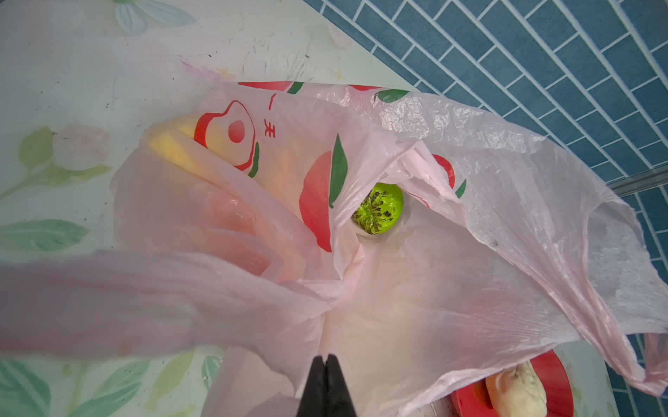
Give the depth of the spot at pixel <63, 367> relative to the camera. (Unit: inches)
6.1
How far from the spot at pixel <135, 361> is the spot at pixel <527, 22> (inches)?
28.3
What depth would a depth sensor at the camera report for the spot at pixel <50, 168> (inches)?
7.6
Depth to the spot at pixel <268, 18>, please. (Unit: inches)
15.8
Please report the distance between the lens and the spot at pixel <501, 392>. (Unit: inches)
11.6
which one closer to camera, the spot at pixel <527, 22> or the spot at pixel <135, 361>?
spot at pixel <135, 361>
